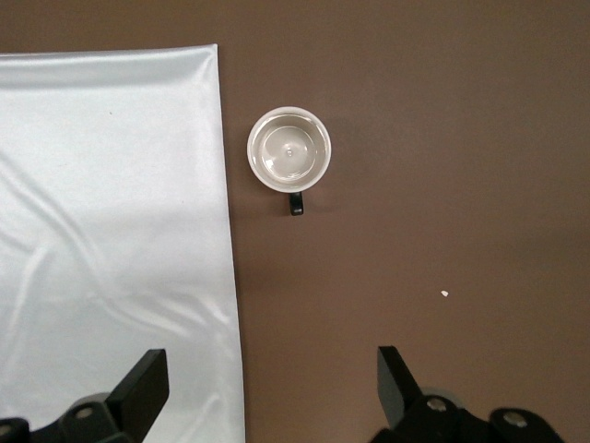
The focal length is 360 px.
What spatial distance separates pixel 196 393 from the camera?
525 millimetres

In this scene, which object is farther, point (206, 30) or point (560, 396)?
point (560, 396)

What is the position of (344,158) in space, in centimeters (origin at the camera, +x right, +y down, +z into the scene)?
(6.4, -8.8, 48.4)

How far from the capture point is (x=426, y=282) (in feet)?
1.68

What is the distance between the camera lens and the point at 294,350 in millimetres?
522

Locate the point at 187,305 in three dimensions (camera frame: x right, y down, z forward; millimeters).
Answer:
(-156, 117, 506)

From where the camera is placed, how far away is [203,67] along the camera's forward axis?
1.512 feet

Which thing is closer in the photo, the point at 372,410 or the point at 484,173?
the point at 484,173

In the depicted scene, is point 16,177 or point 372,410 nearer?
point 16,177

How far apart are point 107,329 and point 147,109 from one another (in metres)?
0.31

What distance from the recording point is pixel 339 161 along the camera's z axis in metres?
0.48

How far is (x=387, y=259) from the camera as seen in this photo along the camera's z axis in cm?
50.5

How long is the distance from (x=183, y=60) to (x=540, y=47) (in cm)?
46.8

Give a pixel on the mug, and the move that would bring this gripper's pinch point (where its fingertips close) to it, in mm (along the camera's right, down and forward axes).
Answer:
[289, 149], offset (0, -157, 308)

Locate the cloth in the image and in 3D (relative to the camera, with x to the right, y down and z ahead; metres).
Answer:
(111, 240), at (-0.258, 0.024, 0.491)

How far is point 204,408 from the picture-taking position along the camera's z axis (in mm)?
528

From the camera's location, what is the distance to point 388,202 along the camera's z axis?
1.619 feet

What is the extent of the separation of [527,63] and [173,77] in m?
0.47

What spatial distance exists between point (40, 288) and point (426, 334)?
55.8 cm
